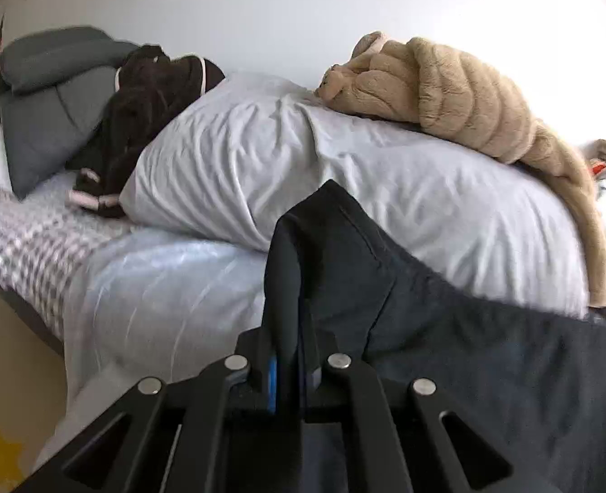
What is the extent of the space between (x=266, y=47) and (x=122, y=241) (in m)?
0.734

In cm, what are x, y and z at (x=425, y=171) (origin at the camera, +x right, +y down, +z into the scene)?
(15.2, -9.0, 31.0)

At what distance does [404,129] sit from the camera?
36.4 cm

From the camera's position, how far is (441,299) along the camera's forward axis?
236mm

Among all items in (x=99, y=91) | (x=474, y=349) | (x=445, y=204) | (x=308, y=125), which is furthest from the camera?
(x=99, y=91)

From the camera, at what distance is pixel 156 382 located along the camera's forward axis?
0.061 metres

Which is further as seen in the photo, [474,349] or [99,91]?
[99,91]

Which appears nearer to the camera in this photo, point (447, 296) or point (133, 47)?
point (447, 296)

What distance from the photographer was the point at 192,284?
12.71 inches

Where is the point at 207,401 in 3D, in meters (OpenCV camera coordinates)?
(-0.023, 0.039, 0.058)

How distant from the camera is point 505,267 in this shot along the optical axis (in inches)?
11.00

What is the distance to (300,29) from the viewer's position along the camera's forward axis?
66.9 cm

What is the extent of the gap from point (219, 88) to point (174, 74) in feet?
0.900

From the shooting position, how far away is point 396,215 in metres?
0.308

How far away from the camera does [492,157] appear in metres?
0.335

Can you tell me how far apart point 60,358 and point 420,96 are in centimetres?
65.1

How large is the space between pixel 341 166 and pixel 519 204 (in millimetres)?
255

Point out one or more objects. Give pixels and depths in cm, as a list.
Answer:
- large black garment [455, 340]: 21.8 cm
- white duvet roll [365, 191]: 31.5 cm
- tan fleece blanket [469, 96]: 29.1 cm
